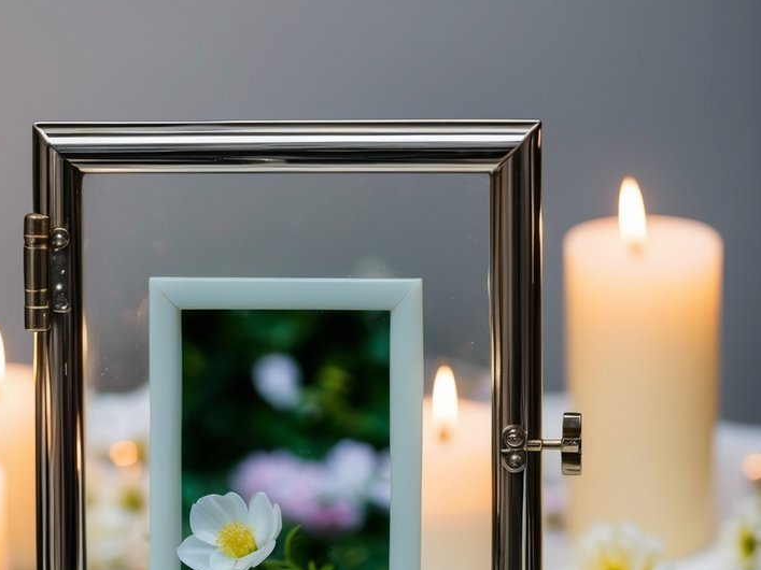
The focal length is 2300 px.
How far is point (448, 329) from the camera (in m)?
0.824
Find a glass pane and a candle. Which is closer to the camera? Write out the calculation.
Glass pane: at (307, 472), depth ≈ 82.6 cm
Candle: at (645, 370), depth ≈ 102.7 cm
Compare the depths: 82.6 < 102.7
Closer: glass pane
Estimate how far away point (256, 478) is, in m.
0.826
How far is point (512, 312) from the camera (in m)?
0.816
